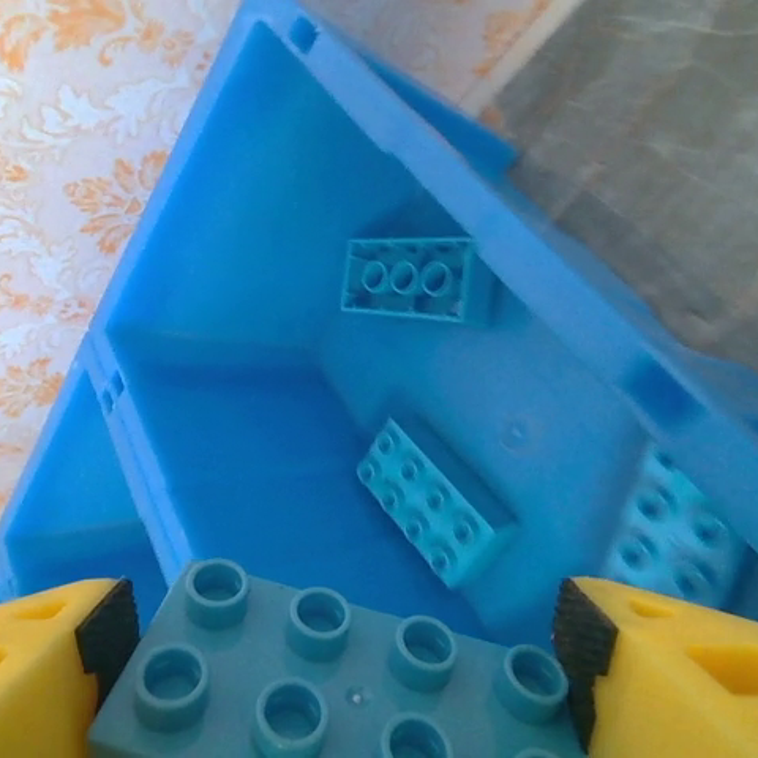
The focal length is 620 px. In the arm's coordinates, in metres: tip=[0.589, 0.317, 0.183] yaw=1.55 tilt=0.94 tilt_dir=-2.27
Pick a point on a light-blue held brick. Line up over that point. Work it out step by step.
Light-blue held brick: at (337, 664)
Going straight down, the gripper lands at: (345, 606)
Offset right in the image ≈ 0.004 m
Offset up in the image ≈ -0.006 m
Image right, in the arm's axes = (cos(yaw), sin(yaw)) = (cos(1.55), sin(1.55)) = (0.021, 1.000)
Image up, in the arm's axes = (-sin(yaw), cos(yaw)) = (-1.000, 0.021)
Move = offset right * image right + offset up * image up = 0.004 * (0.021, 1.000) + (-0.006) * (-1.000, 0.021) = (0.006, 0.004) m
Goal = tip + move = (0.589, 0.317) + (0.006, 0.004) = (0.595, 0.321) m
Length of the move = sqrt(0.006^2 + 0.004^2) = 0.007 m
Already lined up (within 0.02 m)? 0.007 < 0.02, so yes
